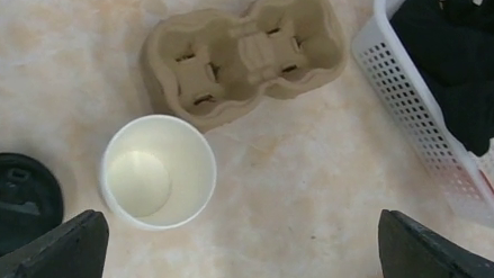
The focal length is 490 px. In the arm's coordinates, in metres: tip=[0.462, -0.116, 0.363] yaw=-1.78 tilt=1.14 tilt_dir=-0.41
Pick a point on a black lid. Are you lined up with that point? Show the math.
Black lid: at (6, 199)
Where the gripper would land if lowered vertically: (95, 256)
Gap right in the picture ≈ -0.080 m
Gap up in the picture ≈ 0.046 m
Picture right, in the arm's axes = (cos(yaw), sin(yaw)) = (cos(-1.78), sin(-1.78)) = (-0.208, -0.978)
Picture up, in the arm's axes = (-sin(yaw), cos(yaw)) = (0.978, -0.208)
Move = gap right × picture right + gap up × picture up = -0.080 × (-0.208, -0.978) + 0.046 × (0.978, -0.208) = (0.062, 0.069) m
Goal = tip + move = (0.462, -0.116) + (0.062, 0.069) = (0.524, -0.047) m
Distance to move = √(0.062² + 0.069²) = 0.093 m
Lined up (within 0.02 m)? 0.093 ≥ 0.02, so no
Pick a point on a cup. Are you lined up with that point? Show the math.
Cup: at (158, 163)
Where the gripper would land if lowered vertically: (95, 256)
Gap right in the picture ≈ 0.049 m
Gap up in the picture ≈ 0.088 m
Picture right, in the arm's axes = (cos(yaw), sin(yaw)) = (cos(-1.78), sin(-1.78)) = (-0.208, -0.978)
Picture up, in the arm's axes = (-sin(yaw), cos(yaw)) = (0.978, -0.208)
Move = gap right × picture right + gap up × picture up = 0.049 × (-0.208, -0.978) + 0.088 × (0.978, -0.208) = (0.076, -0.066) m
Goal = tip + move = (0.462, -0.116) + (0.076, -0.066) = (0.538, -0.182) m
Distance to move = √(0.076² + (-0.066)²) = 0.101 m
Lined up (within 0.02 m)? 0.101 ≥ 0.02, so no
